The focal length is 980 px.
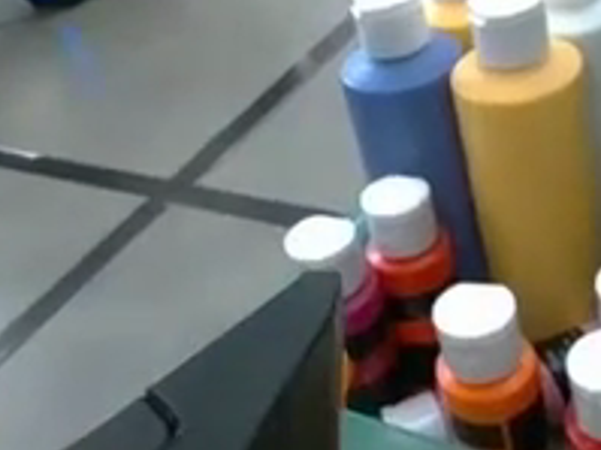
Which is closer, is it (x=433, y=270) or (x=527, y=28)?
(x=527, y=28)

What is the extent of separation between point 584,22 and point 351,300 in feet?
0.452

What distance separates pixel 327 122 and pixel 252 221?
399 mm

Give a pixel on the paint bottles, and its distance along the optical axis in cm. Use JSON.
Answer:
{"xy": [563, 134], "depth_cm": 34.4}

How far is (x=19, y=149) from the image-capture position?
8.825ft

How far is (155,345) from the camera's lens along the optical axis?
1874 mm

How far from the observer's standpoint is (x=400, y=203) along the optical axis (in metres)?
0.366

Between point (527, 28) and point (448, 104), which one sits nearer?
point (527, 28)

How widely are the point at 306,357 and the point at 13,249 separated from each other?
7.549 ft

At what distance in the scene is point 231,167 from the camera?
91.68 inches

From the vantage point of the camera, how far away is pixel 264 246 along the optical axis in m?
2.045

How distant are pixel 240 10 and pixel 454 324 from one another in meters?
2.858

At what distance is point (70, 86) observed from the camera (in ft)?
9.660

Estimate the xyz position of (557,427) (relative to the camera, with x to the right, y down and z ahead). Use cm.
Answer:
(8.8, 6.8, 32.8)

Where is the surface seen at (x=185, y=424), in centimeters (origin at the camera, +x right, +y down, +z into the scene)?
(-0.8, 1.4, 7.4)

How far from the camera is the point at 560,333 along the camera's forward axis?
1.302 feet

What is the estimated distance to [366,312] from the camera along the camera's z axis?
37.1 cm
